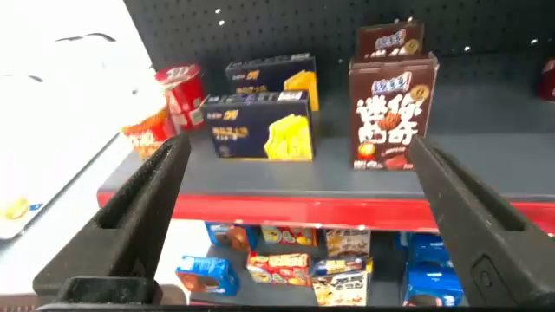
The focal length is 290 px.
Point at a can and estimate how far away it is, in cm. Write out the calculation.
Pixel: (178, 78)
Edge pixels: (176, 66), (189, 129)
Apparent span = √((189 − 176)² + (129 − 66)²) = 64 px
Real span ≈ 12.0 cm
Distance from the camera = focal length × real span / apparent span = 290 × 12.0 / 64 = 54.4 cm
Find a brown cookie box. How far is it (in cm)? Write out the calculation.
Pixel: (392, 82)
Edge pixels: (351, 111), (429, 111)
Apparent span = 429 − 351 = 78 px
Real span ≈ 8.7 cm
Distance from the camera = focal length × real span / apparent span = 290 × 8.7 / 78 = 32.3 cm
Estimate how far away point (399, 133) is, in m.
0.350
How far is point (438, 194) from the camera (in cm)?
9.9
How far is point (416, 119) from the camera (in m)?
0.334
